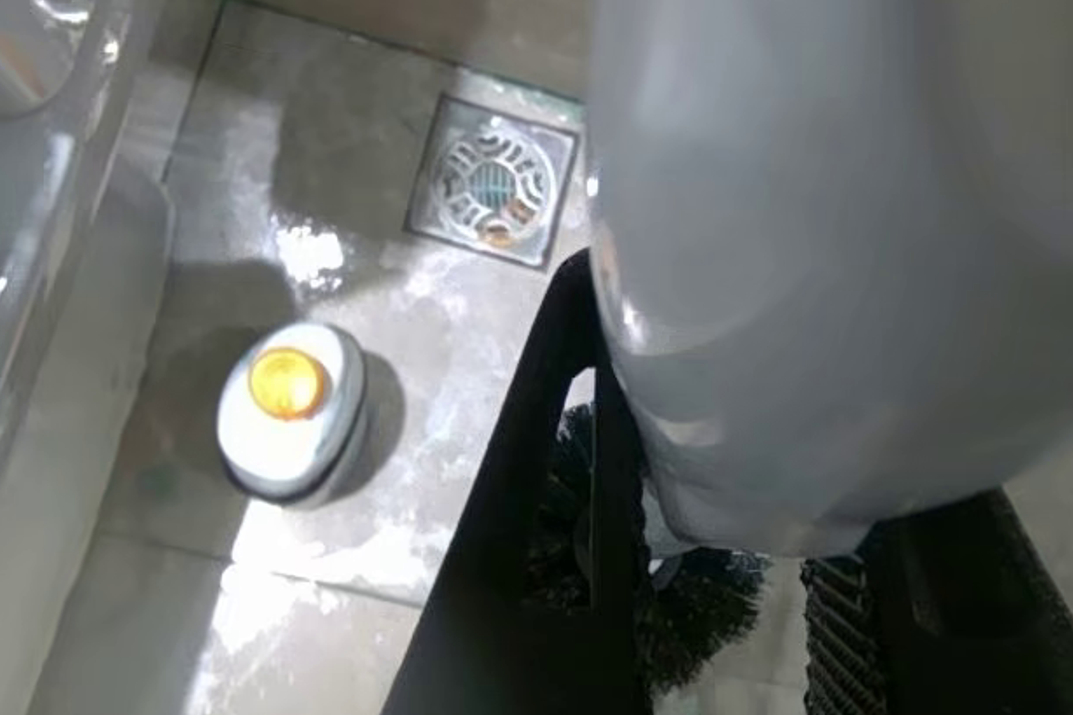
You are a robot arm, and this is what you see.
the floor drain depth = 30.6 inches
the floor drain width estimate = 3.8 inches
